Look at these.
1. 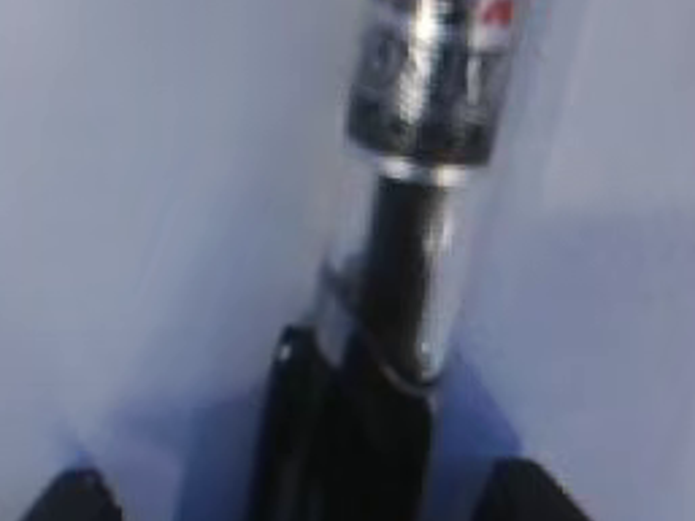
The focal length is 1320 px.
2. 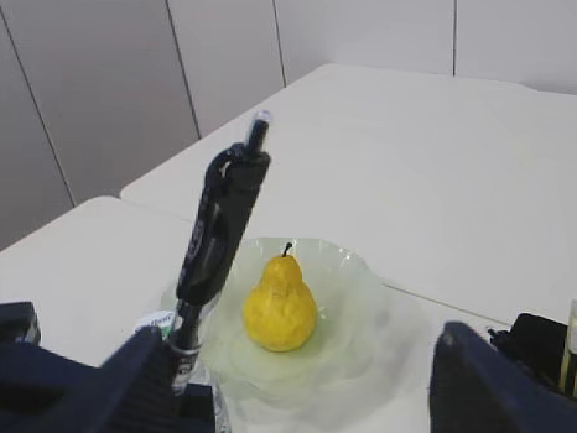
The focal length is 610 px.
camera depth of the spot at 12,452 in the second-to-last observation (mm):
116
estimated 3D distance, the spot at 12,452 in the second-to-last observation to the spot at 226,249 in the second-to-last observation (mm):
27
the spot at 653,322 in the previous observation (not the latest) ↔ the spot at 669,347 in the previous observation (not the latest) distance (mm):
3
